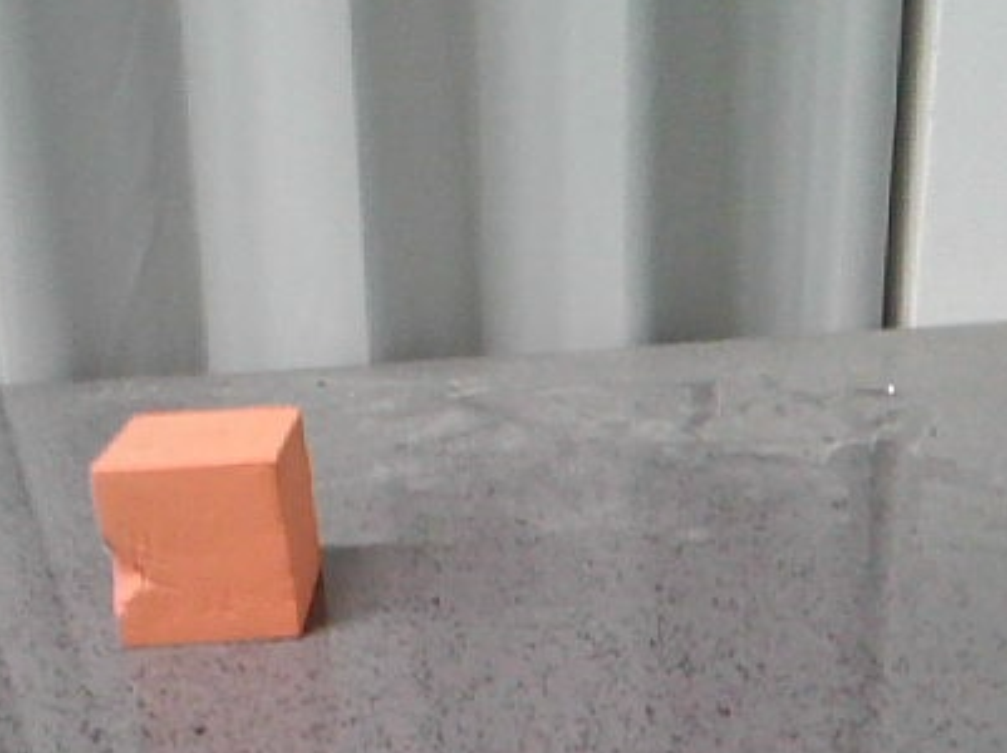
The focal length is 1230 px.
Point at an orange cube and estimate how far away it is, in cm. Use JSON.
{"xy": [199, 490], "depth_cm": 38.5}
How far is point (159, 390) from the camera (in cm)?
70.3
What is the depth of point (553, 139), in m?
0.684
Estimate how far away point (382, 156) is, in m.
0.694
